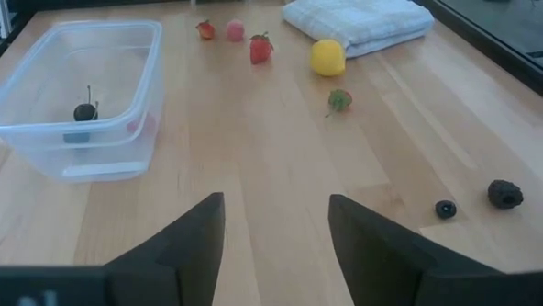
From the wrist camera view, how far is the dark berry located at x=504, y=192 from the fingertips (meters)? 0.236
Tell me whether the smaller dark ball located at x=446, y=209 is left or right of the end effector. right
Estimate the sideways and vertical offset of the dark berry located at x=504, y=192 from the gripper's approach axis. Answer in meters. right: 0.197 and down: 0.049
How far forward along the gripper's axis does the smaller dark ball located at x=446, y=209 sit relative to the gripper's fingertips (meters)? 0.119
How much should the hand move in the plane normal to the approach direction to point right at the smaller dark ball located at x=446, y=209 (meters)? right: 0.151 and down: 0.063
